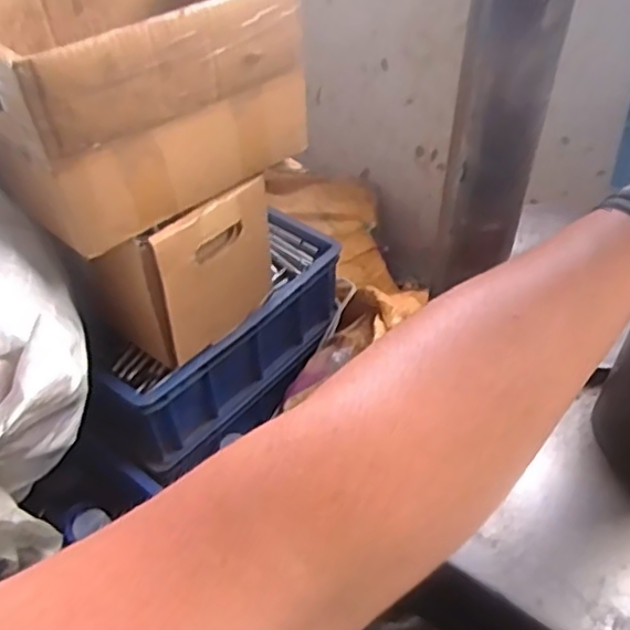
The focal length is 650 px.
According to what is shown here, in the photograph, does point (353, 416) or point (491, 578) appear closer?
point (353, 416)

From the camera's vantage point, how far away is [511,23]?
0.39 metres

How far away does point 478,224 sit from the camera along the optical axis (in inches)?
19.59

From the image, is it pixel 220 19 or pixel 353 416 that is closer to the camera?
pixel 353 416

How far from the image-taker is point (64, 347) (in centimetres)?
65.7

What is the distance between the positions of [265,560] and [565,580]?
372 millimetres

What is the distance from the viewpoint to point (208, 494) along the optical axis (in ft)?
0.70

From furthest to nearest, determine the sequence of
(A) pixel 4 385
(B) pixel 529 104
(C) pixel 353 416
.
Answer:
(A) pixel 4 385 → (B) pixel 529 104 → (C) pixel 353 416

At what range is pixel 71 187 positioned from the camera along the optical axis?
631 mm

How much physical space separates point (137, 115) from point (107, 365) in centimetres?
35.6

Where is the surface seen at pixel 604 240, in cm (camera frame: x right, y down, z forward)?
(14.4, -3.7, 31.2)

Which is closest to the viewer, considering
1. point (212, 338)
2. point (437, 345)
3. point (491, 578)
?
point (437, 345)

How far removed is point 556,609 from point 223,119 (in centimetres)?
56.0

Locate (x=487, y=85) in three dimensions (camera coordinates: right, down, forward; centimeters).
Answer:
(11.5, -15.1, 42.6)

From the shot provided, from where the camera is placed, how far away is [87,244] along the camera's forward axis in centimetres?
68.6

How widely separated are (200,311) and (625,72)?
713 millimetres

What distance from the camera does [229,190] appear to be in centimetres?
75.8

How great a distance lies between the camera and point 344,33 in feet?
3.91

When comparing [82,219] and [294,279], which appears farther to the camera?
[294,279]

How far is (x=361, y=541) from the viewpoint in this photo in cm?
21.3

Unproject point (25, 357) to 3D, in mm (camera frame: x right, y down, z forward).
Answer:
(-252, 39, 605)

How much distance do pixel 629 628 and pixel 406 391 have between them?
0.36 metres

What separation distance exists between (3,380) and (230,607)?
506 millimetres
